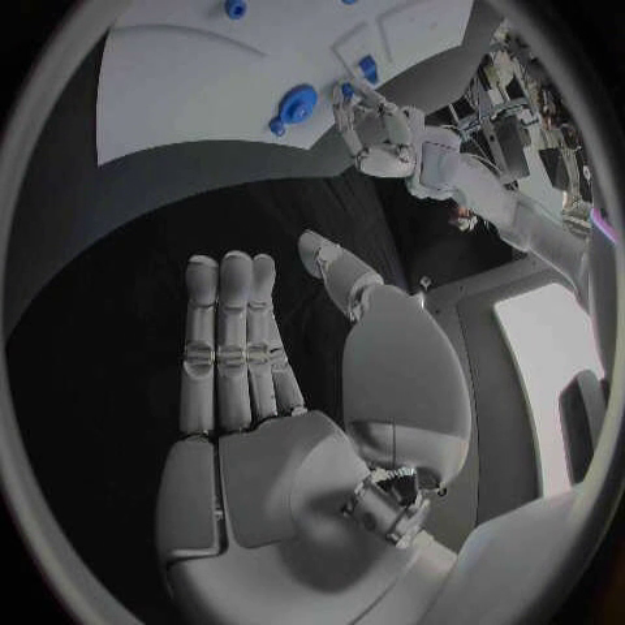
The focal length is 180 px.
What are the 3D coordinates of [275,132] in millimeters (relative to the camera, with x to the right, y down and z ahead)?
(-49, -217, 210)

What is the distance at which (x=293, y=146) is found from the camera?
0.310 metres

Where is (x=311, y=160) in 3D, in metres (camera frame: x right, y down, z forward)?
(0.012, -0.352, 0.439)

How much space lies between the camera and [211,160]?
205 millimetres

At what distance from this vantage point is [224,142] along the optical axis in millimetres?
189

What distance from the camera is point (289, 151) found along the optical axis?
326 mm

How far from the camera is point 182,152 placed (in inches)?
6.04

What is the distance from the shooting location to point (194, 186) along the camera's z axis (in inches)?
8.99

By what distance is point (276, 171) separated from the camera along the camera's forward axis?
379 millimetres

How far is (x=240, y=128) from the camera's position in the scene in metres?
0.181

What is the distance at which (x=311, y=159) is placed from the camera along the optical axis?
0.431m

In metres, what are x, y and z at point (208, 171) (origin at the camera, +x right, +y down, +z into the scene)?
(-0.159, -0.181, 0.221)
